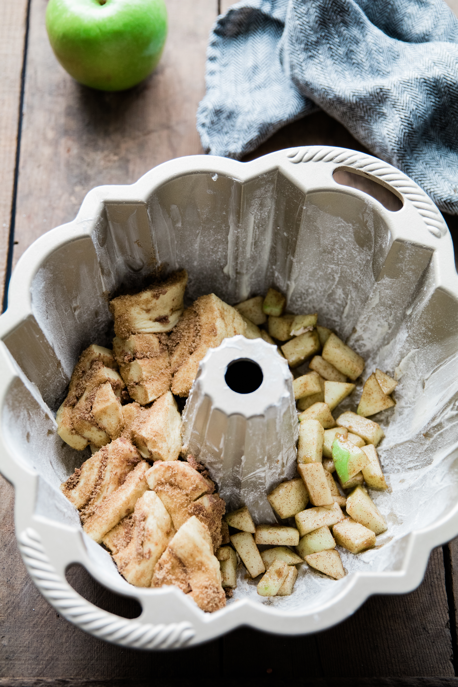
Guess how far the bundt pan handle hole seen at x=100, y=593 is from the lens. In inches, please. 17.8 in
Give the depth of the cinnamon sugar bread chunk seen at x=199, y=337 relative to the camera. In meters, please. 0.463 m
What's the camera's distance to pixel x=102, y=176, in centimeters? 54.8 cm
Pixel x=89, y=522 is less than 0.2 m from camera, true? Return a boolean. False
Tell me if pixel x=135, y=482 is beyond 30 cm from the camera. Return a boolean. True
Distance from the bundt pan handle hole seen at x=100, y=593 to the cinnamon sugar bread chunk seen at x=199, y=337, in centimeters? 15.4 cm
